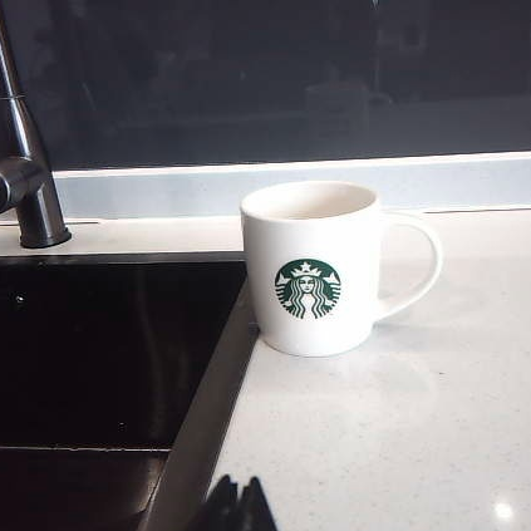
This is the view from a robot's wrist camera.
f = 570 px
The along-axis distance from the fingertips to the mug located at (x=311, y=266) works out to 213 millimetres.
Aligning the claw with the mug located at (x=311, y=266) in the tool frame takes 13 millimetres to the right and 78 millimetres down.
